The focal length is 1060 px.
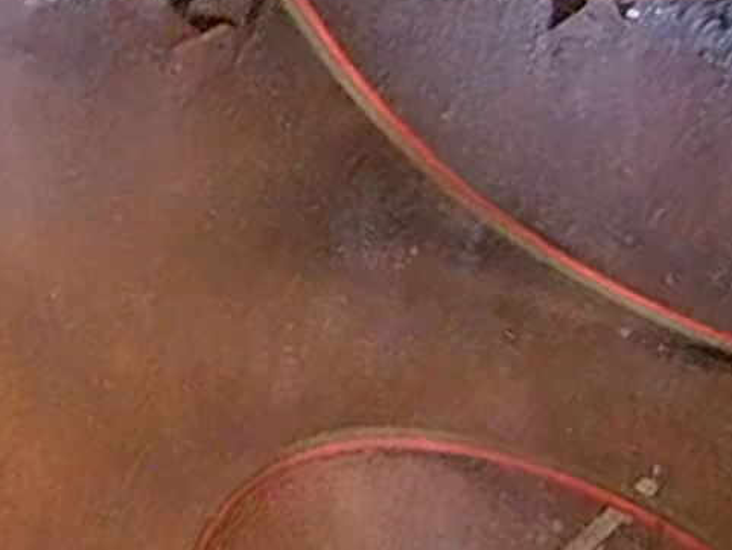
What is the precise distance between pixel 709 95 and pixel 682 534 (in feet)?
2.276

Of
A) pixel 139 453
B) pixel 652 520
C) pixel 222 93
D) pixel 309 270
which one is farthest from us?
pixel 222 93

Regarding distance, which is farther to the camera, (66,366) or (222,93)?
(222,93)

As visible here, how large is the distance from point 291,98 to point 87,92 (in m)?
0.330

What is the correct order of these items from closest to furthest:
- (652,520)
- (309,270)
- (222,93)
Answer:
(652,520) → (309,270) → (222,93)

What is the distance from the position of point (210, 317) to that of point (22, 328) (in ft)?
0.867

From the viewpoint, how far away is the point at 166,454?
1280 millimetres

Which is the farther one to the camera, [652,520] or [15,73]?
[15,73]

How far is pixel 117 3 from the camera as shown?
5.629 ft

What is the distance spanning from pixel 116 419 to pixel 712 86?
0.951 metres

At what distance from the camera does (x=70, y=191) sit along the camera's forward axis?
5.118 feet

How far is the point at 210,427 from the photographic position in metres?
1.303

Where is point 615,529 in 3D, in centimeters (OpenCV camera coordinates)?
(25.9, 26.6, 114.1)

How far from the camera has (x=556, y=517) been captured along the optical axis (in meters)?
1.159

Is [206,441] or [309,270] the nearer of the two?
[206,441]

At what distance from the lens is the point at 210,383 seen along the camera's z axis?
1350 millimetres

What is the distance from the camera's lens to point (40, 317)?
1.442 m

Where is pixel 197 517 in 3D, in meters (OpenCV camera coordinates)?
(-0.194, 0.278, 1.208)

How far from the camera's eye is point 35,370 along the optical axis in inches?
54.00

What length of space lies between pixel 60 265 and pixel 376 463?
58.9 centimetres

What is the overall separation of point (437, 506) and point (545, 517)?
11.5 cm

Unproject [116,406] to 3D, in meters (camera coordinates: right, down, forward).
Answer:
(-0.318, 0.167, 1.332)

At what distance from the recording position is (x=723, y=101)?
1.544 meters
